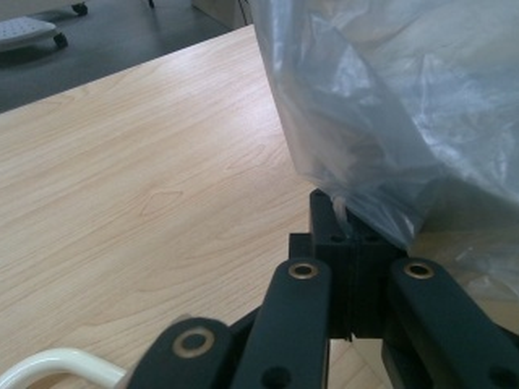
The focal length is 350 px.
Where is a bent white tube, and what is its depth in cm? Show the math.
Location: (54, 360)
Edge pixels: (10, 368), (120, 368)
Span in the image = 120 - 10 = 110 px
Physical span ~ 4.8 cm
Distance = focal length * physical span / span in the image = 350 * 4.8 / 110 = 15.3 cm
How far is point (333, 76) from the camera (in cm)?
9.4
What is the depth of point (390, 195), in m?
0.09
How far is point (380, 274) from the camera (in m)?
0.08
